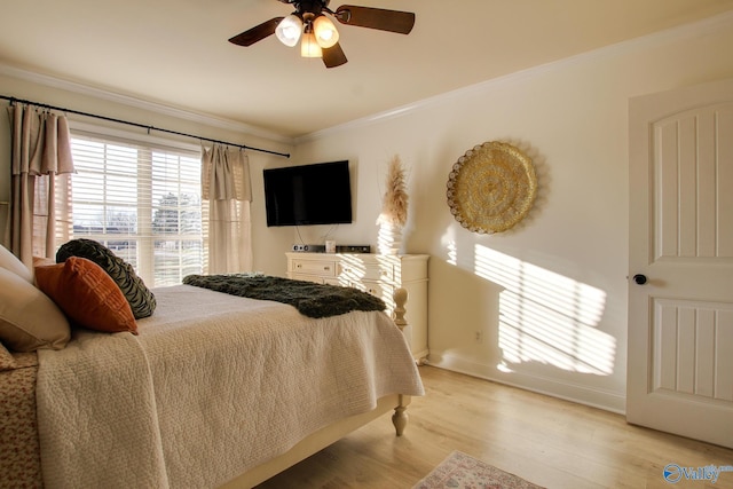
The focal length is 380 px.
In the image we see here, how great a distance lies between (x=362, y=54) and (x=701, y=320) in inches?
106

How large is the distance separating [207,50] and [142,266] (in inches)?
84.0

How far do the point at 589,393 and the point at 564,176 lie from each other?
61.6 inches

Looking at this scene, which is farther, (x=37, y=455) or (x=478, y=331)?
(x=478, y=331)

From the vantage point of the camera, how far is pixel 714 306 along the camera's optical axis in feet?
6.97

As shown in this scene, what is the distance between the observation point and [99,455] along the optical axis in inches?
41.4

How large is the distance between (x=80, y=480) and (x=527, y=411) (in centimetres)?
248

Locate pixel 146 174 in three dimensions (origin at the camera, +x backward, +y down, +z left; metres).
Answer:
(-3.63, -0.67, 2.12)

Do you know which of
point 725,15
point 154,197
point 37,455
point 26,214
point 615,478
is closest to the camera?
point 37,455

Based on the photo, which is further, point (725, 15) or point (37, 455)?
point (725, 15)

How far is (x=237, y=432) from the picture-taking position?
1387 millimetres

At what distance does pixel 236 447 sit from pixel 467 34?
2.58 meters

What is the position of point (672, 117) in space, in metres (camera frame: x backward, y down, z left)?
(-2.25, -0.76, -1.83)

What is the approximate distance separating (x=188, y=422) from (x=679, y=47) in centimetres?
333

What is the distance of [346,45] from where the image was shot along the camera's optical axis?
8.38 feet

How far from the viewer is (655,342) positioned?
7.54 ft

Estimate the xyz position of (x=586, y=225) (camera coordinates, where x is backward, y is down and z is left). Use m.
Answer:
(-2.70, -0.14, -1.58)

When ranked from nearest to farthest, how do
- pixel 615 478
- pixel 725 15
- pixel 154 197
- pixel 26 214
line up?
pixel 615 478, pixel 725 15, pixel 26 214, pixel 154 197

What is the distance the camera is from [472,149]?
10.6ft

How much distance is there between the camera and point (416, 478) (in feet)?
6.00

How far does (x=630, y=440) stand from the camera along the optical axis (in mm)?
2189

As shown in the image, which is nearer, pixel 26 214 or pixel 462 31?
pixel 462 31

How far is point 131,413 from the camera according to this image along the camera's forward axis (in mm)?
1116
